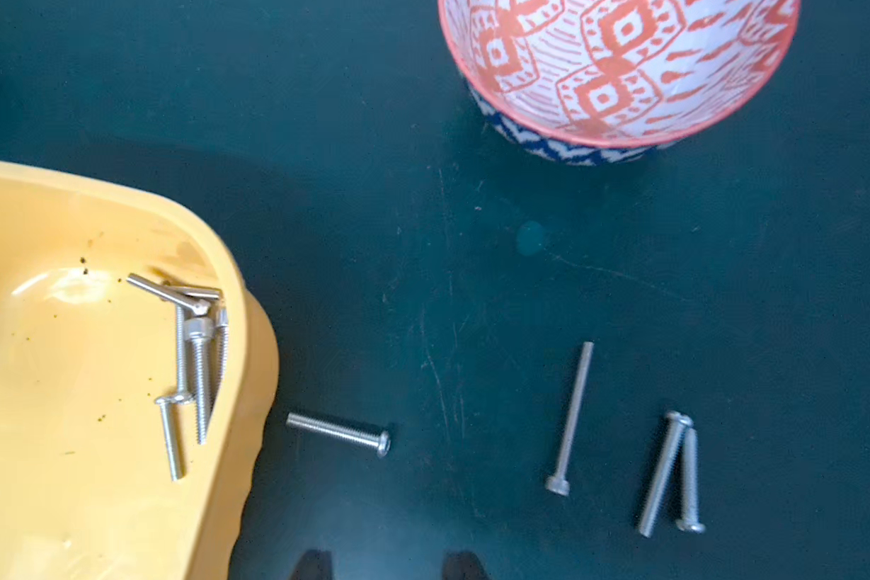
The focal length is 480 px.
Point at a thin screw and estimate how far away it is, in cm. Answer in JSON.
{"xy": [299, 421], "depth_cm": 19.9}
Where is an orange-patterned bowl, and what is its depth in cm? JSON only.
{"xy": [619, 8], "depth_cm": 21.0}
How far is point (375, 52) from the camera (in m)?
0.242
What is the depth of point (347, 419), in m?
0.198
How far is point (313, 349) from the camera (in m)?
0.207
